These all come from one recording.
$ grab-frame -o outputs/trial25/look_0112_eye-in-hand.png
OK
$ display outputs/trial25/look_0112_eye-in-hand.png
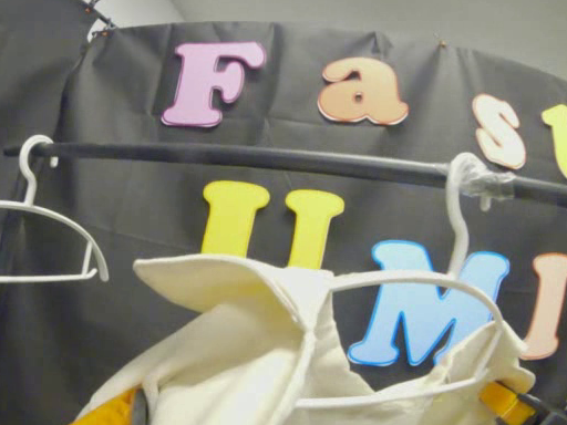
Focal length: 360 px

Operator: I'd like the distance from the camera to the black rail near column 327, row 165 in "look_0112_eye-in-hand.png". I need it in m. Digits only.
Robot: 0.296
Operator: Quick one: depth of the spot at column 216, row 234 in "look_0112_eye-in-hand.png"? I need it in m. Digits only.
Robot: 0.832
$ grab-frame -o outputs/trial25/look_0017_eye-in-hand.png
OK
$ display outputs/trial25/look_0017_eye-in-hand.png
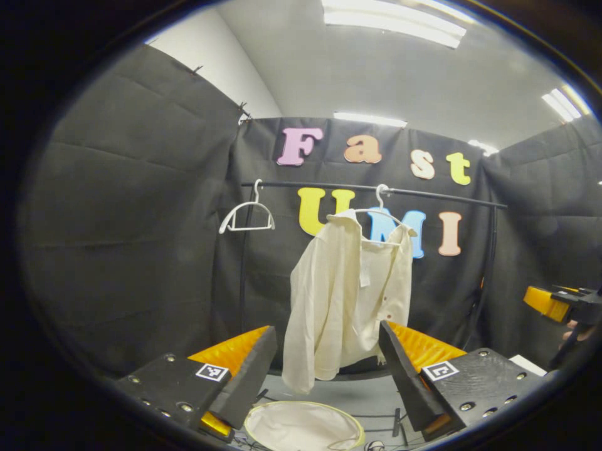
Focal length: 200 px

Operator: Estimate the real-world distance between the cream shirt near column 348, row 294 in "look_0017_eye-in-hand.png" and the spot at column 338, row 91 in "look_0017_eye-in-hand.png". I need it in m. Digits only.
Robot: 2.706
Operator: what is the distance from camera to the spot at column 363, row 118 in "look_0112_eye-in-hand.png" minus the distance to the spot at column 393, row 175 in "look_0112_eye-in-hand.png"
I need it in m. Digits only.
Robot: 0.623
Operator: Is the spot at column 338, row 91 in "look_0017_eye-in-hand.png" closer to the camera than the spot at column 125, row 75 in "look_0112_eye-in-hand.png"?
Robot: nope
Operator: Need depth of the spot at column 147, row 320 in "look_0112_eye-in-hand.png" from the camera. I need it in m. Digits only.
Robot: 0.763
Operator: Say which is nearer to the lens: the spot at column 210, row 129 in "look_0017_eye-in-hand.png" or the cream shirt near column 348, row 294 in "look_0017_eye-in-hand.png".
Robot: cream shirt near column 348, row 294 in "look_0017_eye-in-hand.png"
